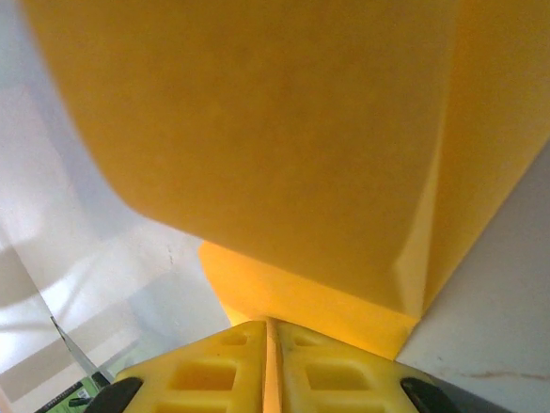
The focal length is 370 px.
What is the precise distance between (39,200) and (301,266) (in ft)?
0.78

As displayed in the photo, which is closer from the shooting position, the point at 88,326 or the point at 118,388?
the point at 118,388

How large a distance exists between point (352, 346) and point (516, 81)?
0.186ft

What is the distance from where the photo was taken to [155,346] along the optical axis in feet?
0.65

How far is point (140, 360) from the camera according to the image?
24.6 centimetres

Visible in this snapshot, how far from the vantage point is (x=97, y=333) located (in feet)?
1.10

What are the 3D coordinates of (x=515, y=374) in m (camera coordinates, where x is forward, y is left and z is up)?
(0.054, -0.035, -0.025)

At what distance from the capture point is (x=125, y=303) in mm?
203

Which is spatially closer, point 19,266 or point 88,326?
point 88,326

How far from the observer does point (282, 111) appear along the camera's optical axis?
0.06 metres

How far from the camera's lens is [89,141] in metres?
0.13

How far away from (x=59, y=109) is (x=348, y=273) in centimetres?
12.8

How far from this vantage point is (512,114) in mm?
40

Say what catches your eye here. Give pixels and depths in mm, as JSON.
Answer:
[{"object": "paper sheet", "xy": [253, 121], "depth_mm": 68}]

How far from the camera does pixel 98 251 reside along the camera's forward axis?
0.20 m

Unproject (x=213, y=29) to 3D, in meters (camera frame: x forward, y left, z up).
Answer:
(0.065, 0.011, 0.031)

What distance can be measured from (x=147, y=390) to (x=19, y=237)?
50.1 cm

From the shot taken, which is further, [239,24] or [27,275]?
[27,275]
